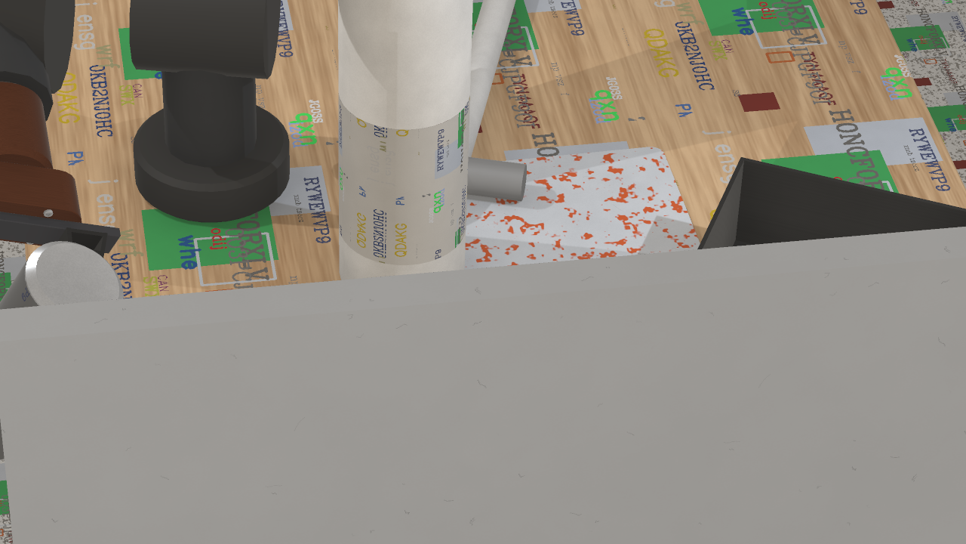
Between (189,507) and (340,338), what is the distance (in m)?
0.109

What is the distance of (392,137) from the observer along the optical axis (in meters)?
1.931

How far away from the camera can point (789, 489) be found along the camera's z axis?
4.293 feet

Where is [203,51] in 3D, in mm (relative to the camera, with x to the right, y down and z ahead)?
(-191, -151, 2011)

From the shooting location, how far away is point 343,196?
199.5 centimetres

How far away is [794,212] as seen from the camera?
2.057 metres

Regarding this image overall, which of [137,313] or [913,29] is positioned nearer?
[137,313]

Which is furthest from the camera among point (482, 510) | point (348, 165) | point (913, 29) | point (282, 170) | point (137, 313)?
point (913, 29)

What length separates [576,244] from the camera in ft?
6.842

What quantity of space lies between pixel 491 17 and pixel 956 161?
1489 millimetres

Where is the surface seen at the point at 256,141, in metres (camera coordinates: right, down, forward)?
(-0.163, -0.094, 2.111)

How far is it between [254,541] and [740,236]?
872 millimetres

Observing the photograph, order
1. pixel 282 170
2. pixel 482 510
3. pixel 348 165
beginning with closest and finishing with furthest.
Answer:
pixel 482 510 → pixel 348 165 → pixel 282 170

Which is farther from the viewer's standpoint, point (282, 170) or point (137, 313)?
point (282, 170)

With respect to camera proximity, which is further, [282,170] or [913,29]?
[913,29]

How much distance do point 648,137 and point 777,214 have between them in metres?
0.160

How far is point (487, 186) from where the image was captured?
2.108m

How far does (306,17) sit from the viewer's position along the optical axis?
90.32 inches

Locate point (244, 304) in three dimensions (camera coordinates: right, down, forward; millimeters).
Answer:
(-97, 13, 1200)

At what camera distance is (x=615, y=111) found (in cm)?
221.1

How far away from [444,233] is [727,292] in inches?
30.72

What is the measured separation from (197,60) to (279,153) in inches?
4.49

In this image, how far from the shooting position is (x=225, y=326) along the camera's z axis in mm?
1193
